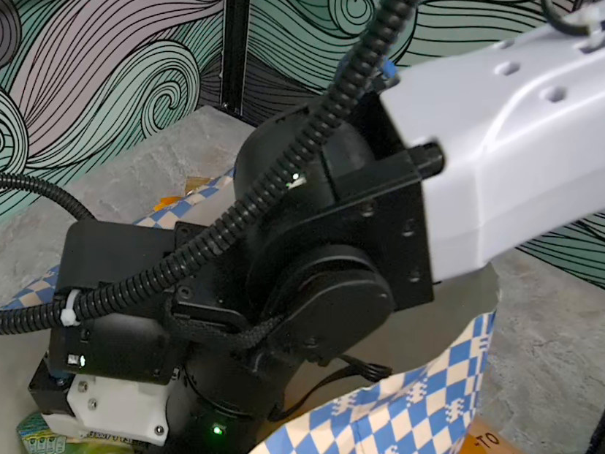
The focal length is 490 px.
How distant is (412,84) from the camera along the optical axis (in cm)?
20.8

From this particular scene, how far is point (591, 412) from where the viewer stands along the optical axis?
573 millimetres

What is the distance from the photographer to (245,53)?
964mm

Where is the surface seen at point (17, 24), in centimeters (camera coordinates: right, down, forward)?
(-36.5, -24.6, 60.4)

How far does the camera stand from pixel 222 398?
0.235m

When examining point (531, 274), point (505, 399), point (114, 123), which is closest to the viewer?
point (505, 399)

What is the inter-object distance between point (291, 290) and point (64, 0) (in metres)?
0.645

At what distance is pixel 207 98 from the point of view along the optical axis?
3.183 ft

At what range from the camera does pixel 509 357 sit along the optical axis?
2.002 feet

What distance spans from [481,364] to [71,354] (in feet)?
0.625

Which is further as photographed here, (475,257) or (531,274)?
(531,274)

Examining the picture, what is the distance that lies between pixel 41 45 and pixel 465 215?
0.652m

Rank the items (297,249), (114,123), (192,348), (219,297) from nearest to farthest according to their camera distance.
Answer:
(297,249) → (219,297) → (192,348) → (114,123)

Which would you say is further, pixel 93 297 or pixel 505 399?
pixel 505 399

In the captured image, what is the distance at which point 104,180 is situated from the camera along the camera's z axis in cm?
74.8

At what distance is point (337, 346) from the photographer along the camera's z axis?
18.9cm

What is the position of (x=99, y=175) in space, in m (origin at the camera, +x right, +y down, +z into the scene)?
(-0.324, -0.079, 0.754)

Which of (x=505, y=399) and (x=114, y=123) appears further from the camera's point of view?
(x=114, y=123)

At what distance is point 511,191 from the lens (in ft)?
0.606

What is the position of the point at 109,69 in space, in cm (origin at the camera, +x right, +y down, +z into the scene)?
(-29.9, -22.9, 75.6)

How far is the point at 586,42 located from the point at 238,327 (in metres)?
0.142

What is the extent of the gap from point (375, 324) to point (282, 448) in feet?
0.173

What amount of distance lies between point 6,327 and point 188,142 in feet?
2.302
